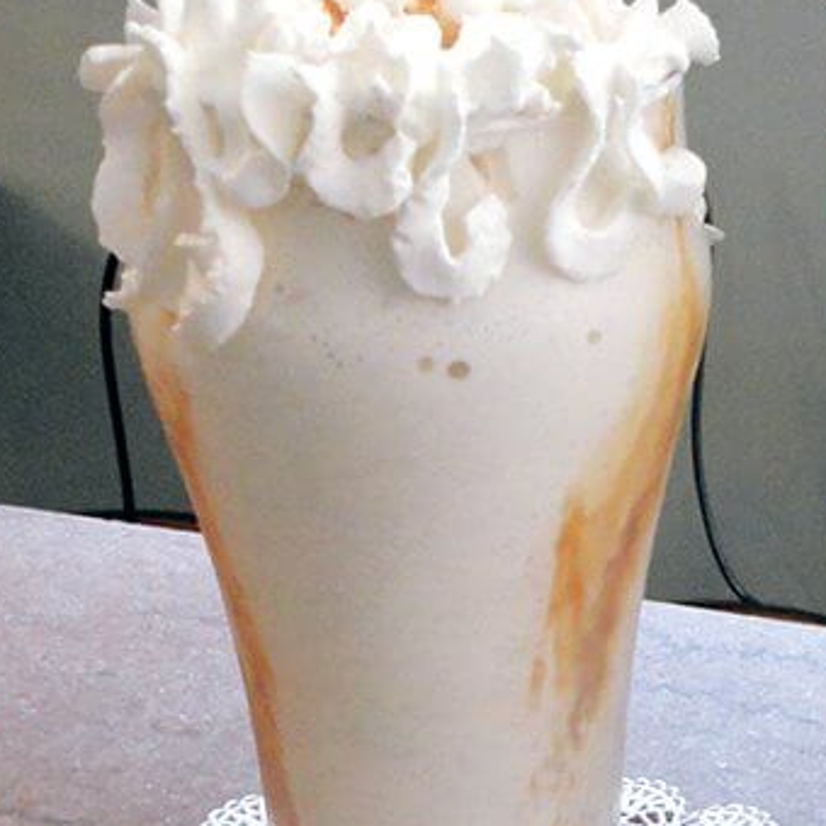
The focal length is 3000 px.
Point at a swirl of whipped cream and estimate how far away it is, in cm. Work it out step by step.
Location: (382, 117)
Edge pixels: (105, 142), (717, 54)
Apparent size = √((717 − 105)² + (142 − 54)²) = 618 px
Real size ≈ 9.8 cm
Depth = focal length × real size ÷ apparent size = 3000 × 9.8 ÷ 618 = 47.6 cm
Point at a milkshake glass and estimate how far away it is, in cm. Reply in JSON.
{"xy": [423, 436], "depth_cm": 47.6}
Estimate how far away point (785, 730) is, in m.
0.65
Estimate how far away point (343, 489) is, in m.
0.48
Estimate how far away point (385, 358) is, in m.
0.47
